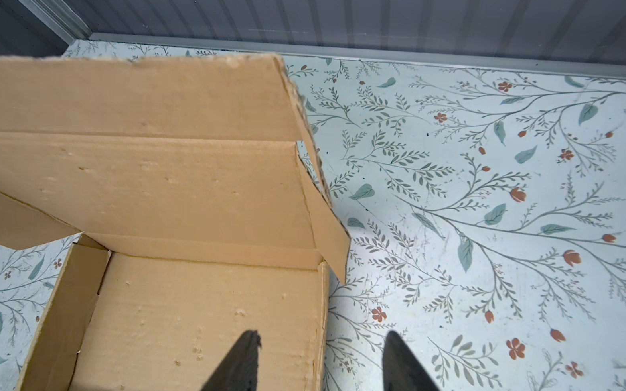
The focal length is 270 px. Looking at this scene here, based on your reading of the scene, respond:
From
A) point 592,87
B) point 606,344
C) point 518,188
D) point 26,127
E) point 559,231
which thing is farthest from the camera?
point 592,87

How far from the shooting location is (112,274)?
13.41 inches

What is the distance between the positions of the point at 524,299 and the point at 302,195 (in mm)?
254

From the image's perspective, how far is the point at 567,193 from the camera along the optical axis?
0.29 meters

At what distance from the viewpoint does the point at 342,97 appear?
0.40 meters

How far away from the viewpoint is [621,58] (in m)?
0.34

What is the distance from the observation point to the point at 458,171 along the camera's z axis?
1.063 ft

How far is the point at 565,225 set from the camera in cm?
27.8

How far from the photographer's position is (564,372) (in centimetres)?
23.8

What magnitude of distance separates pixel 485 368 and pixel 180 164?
0.31 metres

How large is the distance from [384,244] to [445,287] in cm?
7.5

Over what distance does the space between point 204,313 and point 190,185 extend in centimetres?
18.9

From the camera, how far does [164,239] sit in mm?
288

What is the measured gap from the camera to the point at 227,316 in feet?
1.01

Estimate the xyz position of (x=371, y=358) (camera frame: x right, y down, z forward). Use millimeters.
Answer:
(60, 156, 275)

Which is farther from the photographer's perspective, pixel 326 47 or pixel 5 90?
pixel 326 47

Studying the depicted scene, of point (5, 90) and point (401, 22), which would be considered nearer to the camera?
point (5, 90)

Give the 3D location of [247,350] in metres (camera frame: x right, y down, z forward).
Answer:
(-0.020, 0.044, 0.083)

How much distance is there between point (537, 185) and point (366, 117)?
0.22m

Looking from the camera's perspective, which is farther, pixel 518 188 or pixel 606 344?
pixel 518 188

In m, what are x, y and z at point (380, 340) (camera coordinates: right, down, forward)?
(0.070, 0.141, 0.279)

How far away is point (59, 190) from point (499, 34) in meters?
0.52

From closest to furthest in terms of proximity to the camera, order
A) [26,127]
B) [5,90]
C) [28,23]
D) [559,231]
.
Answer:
[5,90], [26,127], [559,231], [28,23]
